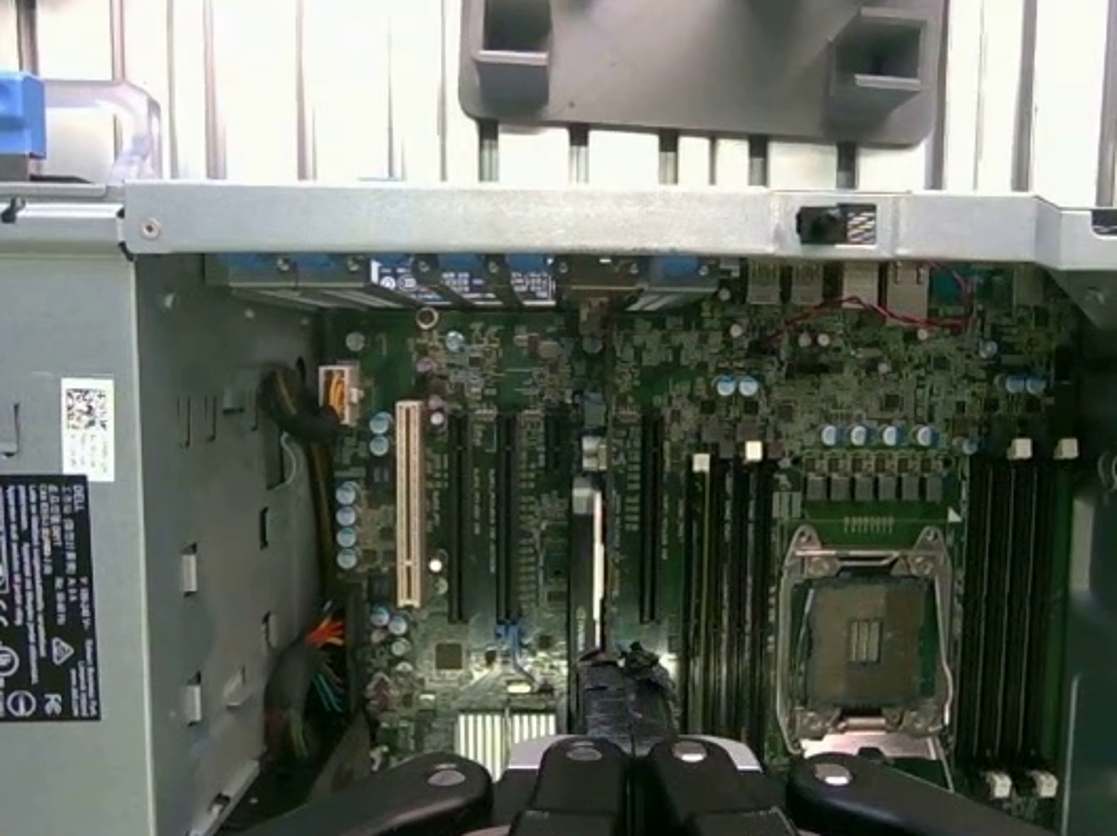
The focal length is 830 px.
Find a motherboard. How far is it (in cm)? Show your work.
Position in the image: (763, 484)
Endpoints: (335, 498), (1062, 543)
Apparent span = sqrt((1062 - 335)^2 + (543 - 498)^2) = 728 px
Real span: about 31.5 cm
Depth = focal length * real span / apparent span = 830 * 31.5 / 728 = 35.9 cm
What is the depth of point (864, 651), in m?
0.365
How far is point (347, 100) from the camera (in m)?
0.366
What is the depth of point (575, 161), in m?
0.367
